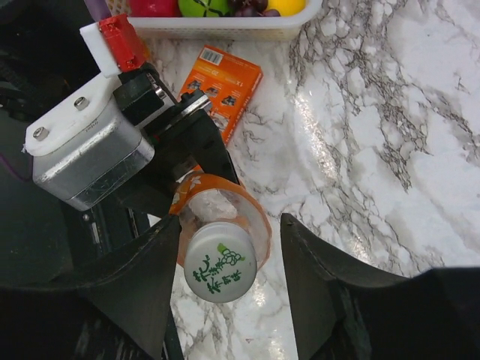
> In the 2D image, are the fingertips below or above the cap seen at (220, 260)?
above
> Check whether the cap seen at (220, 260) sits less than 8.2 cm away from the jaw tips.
yes
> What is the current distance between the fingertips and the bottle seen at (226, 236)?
3.2 cm
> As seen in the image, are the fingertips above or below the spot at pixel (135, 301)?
above
